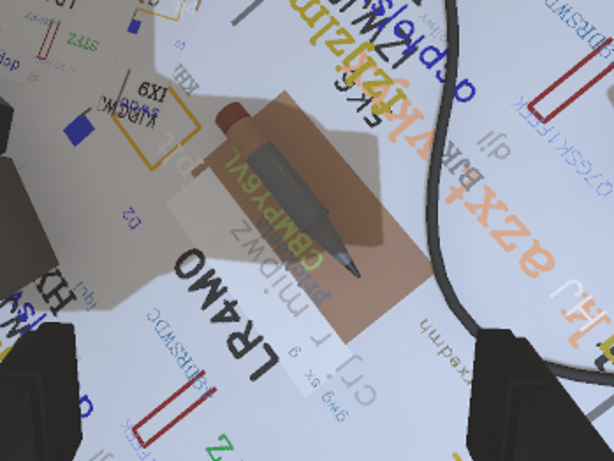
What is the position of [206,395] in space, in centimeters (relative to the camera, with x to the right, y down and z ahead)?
(-4.3, 6.9, 26.9)

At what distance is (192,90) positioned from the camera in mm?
276

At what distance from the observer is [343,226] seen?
0.261 meters

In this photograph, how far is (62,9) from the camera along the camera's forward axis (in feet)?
0.954

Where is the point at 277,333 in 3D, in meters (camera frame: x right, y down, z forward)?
(-0.013, 0.042, 0.264)

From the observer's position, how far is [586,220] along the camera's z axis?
0.798 ft

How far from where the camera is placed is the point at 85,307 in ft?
0.923

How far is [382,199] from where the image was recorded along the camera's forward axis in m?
0.258

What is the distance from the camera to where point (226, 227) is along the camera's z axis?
0.887 ft

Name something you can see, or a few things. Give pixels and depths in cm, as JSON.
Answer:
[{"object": "marker", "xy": [282, 182], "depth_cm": 25.2}]

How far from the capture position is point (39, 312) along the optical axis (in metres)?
0.286
